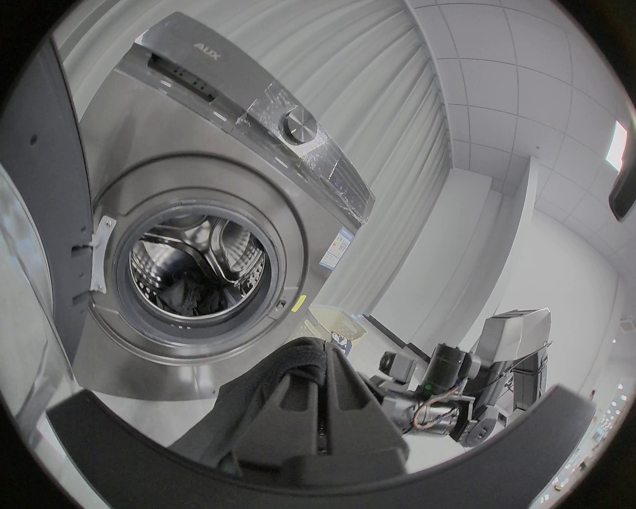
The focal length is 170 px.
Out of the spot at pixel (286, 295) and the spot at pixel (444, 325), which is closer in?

The spot at pixel (286, 295)

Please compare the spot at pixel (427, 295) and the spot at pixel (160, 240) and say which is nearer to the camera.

The spot at pixel (160, 240)

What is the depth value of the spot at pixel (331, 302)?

Approximately 161.0 centimetres

